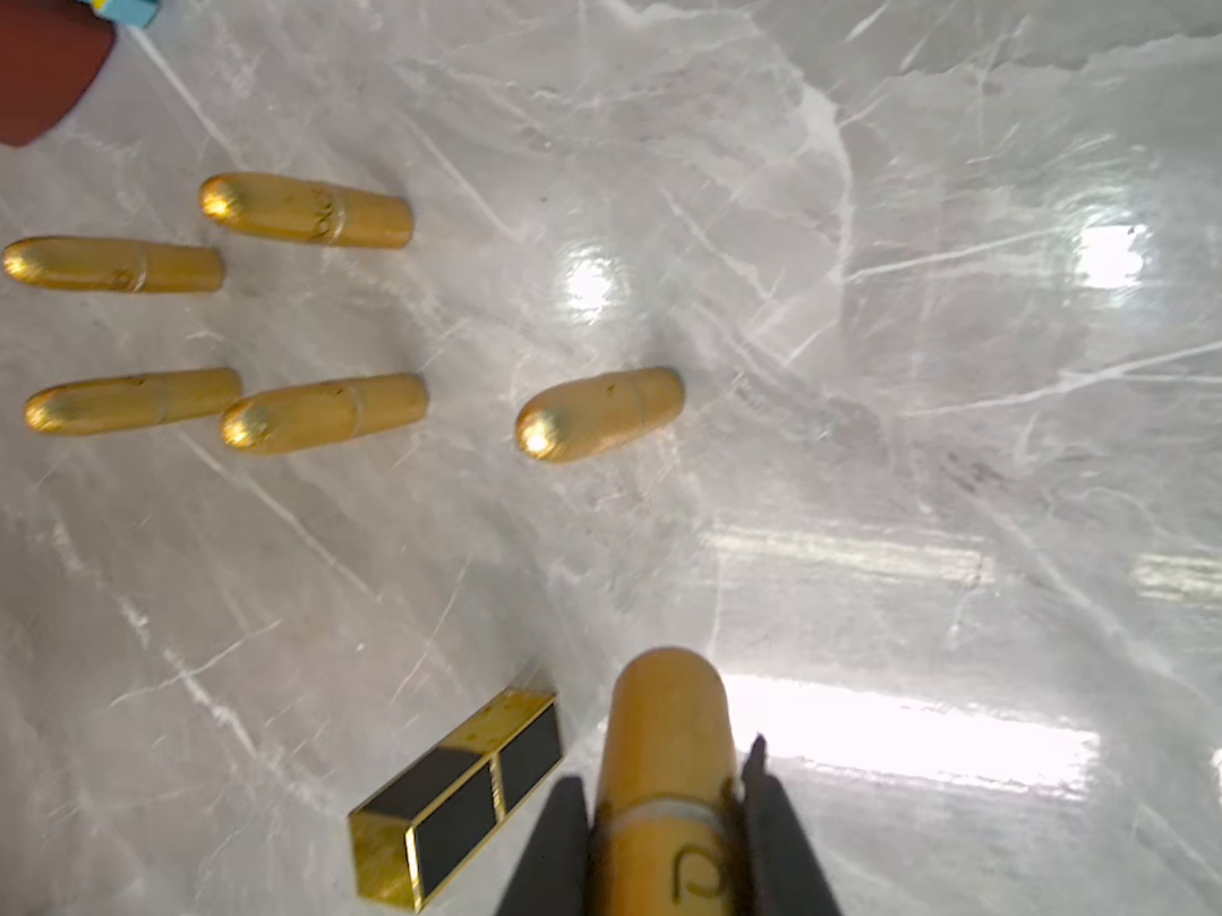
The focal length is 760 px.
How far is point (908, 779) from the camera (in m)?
0.222
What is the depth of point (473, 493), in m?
0.279
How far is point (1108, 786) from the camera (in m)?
0.201
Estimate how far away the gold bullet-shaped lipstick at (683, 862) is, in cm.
8.1
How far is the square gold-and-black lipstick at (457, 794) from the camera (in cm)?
22.4
